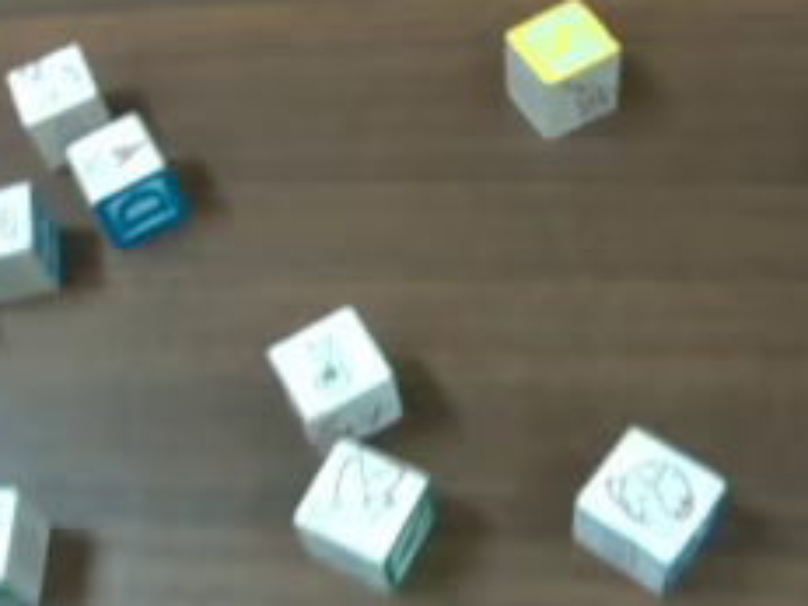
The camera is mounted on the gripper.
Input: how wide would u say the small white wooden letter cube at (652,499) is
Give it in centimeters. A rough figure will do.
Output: approx. 3cm
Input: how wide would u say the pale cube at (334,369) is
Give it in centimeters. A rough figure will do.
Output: approx. 3cm
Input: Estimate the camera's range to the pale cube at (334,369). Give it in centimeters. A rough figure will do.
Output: approx. 35cm
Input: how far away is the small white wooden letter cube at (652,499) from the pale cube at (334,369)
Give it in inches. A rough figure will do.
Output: approx. 4in
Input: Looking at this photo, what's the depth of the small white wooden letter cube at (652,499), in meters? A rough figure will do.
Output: approx. 0.31m
